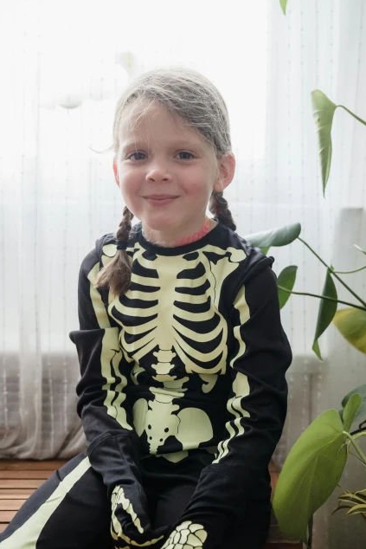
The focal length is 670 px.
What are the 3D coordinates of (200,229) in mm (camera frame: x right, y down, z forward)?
(32, -84, 1234)

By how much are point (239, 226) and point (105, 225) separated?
11.8 inches

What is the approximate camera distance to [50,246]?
150 cm

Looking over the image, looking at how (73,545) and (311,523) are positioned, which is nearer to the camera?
(73,545)

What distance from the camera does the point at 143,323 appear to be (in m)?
1.20

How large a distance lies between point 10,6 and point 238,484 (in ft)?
3.53

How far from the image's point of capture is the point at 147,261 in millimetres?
1237

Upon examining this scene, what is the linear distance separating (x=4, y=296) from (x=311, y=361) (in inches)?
27.9

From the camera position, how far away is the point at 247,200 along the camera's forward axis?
4.90 ft

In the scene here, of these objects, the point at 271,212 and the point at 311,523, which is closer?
the point at 311,523

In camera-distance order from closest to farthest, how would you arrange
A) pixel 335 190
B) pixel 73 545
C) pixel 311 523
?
1. pixel 73 545
2. pixel 311 523
3. pixel 335 190

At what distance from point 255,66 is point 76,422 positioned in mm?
890

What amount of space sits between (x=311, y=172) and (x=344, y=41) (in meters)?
0.28

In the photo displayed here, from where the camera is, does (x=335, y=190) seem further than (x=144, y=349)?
Yes

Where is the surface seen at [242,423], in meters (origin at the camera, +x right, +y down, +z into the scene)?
(0.10, 0.24, 1.09)

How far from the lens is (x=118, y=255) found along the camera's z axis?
1.24 metres

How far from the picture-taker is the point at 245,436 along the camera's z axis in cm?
107

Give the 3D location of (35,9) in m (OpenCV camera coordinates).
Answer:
(-0.31, -0.56, 1.41)

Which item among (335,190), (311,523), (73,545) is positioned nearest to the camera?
(73,545)

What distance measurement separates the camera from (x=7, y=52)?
1.43 m

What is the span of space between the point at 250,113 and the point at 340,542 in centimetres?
100

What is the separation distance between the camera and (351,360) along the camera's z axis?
152cm

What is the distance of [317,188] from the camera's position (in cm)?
149
